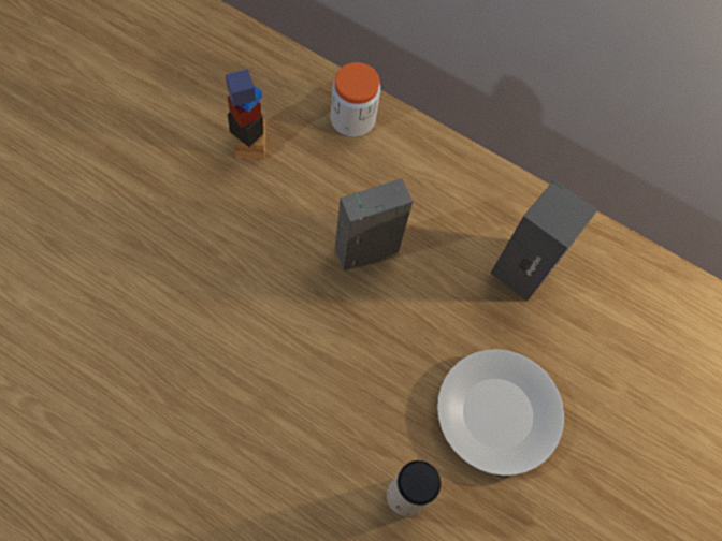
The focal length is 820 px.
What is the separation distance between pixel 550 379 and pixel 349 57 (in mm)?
1054

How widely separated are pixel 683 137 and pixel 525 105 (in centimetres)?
32.5

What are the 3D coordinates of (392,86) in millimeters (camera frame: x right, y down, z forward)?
(74, -433, 1933)

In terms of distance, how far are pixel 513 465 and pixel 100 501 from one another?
1.812 ft

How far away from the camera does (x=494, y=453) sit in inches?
44.50

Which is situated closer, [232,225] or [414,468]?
[414,468]

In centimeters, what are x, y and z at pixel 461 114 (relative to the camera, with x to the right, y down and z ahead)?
(22.8, -35.5, 187.4)

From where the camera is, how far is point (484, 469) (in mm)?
1107

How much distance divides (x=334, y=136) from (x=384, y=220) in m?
0.26

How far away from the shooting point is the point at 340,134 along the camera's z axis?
131.4 centimetres

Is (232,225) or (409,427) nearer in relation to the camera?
(409,427)

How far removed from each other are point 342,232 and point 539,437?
0.39m

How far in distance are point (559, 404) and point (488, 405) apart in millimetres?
97

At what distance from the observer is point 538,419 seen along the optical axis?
1.15 meters

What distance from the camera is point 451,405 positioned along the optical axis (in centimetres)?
114.7

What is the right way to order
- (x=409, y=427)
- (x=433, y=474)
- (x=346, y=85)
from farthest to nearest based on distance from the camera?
(x=346, y=85) → (x=409, y=427) → (x=433, y=474)

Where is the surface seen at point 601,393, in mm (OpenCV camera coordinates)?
(342, 175, 1182)

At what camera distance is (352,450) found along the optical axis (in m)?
1.12

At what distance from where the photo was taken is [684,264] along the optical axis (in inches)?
50.00

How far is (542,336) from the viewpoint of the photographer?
1209 millimetres

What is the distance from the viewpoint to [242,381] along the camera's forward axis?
1.15m

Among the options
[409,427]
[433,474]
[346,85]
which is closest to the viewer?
[433,474]
